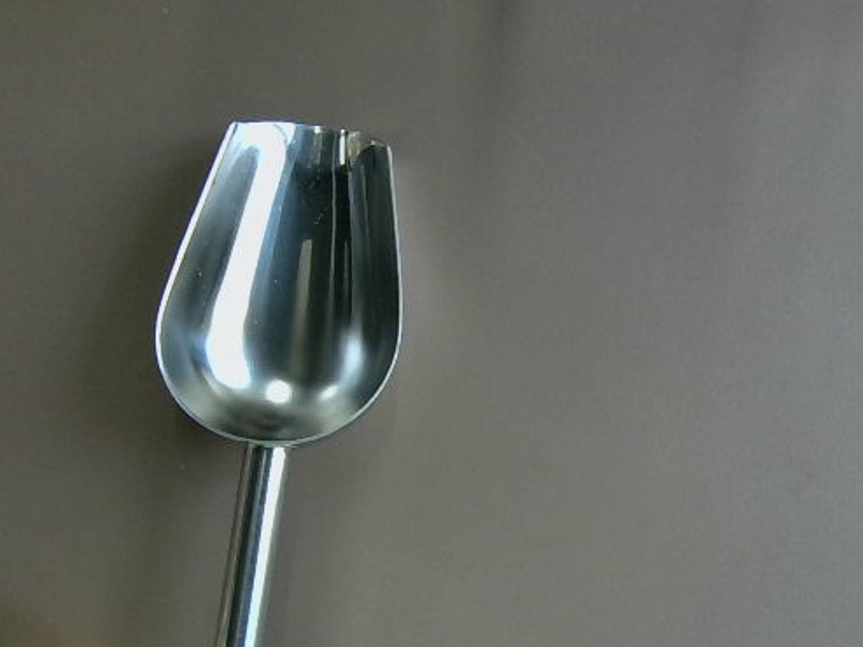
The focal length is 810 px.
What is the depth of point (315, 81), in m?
0.361
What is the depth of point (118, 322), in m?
0.360
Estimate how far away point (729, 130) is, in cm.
36.8
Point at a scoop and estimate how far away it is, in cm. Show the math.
Position in the image: (277, 324)
Endpoints: (159, 360), (341, 427)
Apparent size = √((341 − 159)² + (427 − 360)²) = 194 px
True size ≈ 7.3 cm
Depth = focal length × true size ÷ apparent size = 810 × 7.3 ÷ 194 = 30.5 cm
